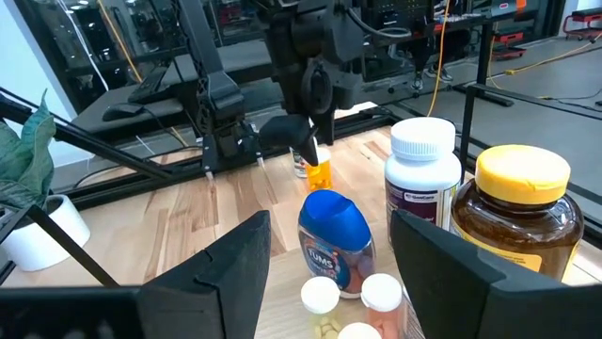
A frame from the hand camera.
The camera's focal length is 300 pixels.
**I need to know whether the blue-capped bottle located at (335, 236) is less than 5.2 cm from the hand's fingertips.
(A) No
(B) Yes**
A

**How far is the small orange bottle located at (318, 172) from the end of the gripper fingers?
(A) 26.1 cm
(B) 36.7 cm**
B

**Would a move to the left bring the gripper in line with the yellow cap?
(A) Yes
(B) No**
B

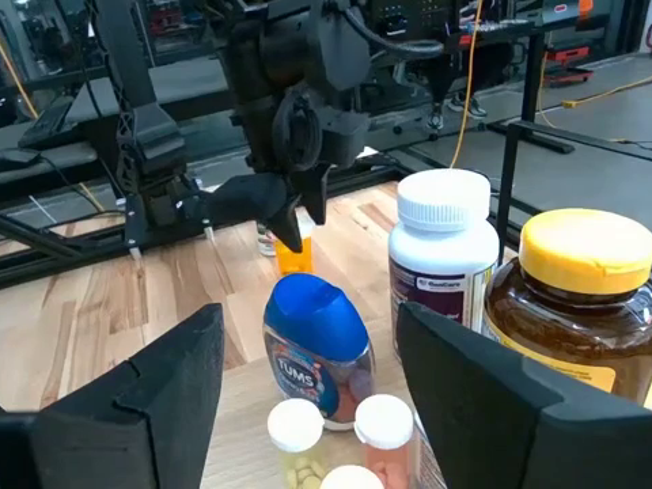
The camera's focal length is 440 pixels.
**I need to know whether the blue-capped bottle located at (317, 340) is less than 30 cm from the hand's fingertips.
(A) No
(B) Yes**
B

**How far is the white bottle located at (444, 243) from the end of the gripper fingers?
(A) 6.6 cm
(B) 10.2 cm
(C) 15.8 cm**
C

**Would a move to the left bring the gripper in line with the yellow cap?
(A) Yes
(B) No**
B

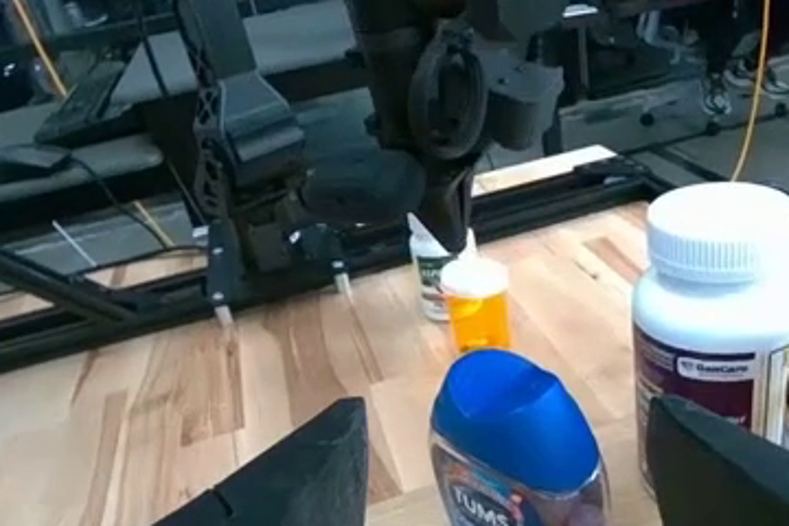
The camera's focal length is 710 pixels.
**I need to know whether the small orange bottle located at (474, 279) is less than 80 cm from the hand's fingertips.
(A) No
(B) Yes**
B

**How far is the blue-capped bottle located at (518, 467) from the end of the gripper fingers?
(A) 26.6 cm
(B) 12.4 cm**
B

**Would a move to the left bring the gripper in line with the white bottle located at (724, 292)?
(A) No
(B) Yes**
A

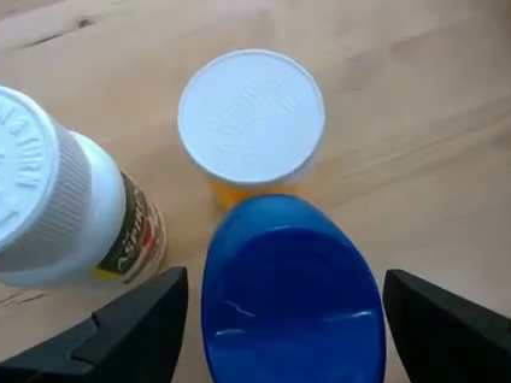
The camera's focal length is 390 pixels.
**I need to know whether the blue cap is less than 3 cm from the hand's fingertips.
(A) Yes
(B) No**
A

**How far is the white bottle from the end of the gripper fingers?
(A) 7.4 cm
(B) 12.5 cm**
A

